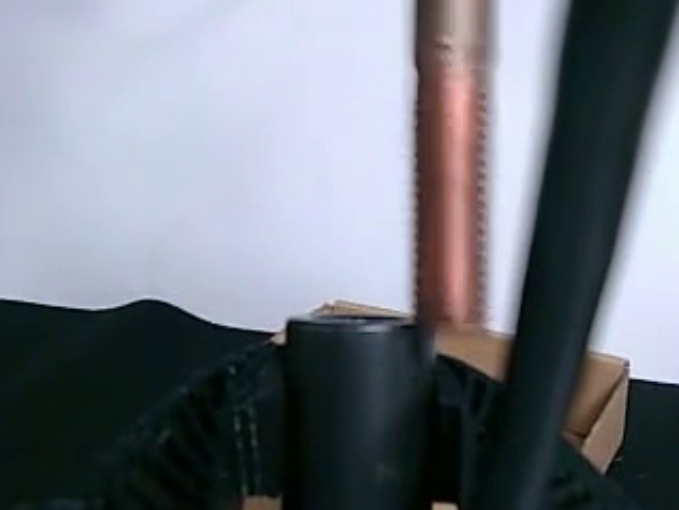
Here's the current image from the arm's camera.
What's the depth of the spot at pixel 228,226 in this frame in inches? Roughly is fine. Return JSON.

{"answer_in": 22}

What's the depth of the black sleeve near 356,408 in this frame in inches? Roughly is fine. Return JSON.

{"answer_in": 5}

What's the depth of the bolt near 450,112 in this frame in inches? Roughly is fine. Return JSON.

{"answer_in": 4}

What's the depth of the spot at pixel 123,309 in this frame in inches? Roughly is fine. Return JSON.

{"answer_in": 23}

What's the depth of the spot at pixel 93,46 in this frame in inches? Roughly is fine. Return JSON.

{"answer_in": 21}

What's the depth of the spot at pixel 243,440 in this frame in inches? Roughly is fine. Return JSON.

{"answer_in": 5}

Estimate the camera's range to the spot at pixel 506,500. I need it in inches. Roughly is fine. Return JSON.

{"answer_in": 4}

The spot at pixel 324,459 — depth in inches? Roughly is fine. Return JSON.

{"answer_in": 5}

